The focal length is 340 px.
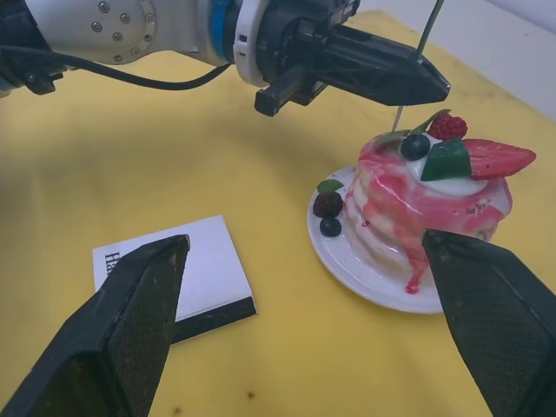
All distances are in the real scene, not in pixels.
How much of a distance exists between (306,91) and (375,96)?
4.2 centimetres

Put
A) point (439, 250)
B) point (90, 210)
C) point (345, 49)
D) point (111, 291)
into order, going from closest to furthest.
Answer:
point (111, 291) < point (439, 250) < point (345, 49) < point (90, 210)

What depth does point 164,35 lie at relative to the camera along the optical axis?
20.9 centimetres

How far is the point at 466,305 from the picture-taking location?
0.079 meters

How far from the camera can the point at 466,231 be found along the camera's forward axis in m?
0.171

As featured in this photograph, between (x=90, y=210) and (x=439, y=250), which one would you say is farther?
(x=90, y=210)

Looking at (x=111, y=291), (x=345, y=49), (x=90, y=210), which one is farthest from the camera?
(x=90, y=210)

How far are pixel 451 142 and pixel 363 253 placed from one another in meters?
0.082

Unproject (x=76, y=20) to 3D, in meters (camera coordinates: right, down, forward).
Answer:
(-0.111, -0.102, 0.186)

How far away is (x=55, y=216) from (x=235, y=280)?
0.488 ft

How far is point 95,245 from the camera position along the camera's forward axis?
9.30 inches

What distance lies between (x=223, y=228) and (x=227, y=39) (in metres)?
0.122

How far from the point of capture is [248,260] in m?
0.234

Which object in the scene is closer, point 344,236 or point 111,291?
point 111,291

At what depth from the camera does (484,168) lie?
0.553ft

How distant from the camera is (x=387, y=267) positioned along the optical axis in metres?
0.204

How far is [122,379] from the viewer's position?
61mm

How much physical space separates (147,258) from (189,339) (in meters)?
0.134

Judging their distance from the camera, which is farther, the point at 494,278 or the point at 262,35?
the point at 262,35

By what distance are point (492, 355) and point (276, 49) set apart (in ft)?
0.566

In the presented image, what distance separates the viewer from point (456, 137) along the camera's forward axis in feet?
0.565

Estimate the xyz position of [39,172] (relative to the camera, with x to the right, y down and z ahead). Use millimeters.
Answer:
(-197, -28, 279)

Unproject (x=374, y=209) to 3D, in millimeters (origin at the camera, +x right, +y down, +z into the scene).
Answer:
(55, 2, 193)
